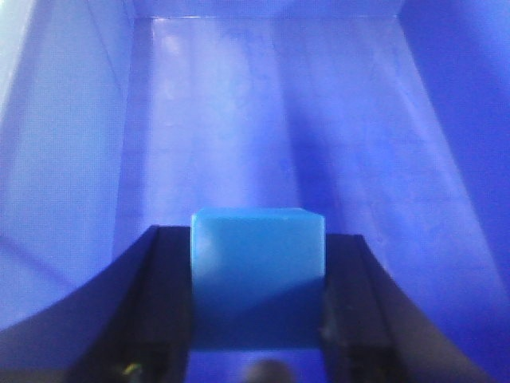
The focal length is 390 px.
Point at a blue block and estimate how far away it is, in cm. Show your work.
Position in the image: (257, 258)
Opposite edges: (257, 209), (257, 349)
Size in the image = 349 - 209 = 140 px
True size ≈ 3.5 cm
Depth = focal length * true size / size in the image = 390 * 3.5 / 140 = 9.8 cm
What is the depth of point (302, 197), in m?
0.35
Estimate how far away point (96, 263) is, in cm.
27.9
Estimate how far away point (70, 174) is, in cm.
24.3
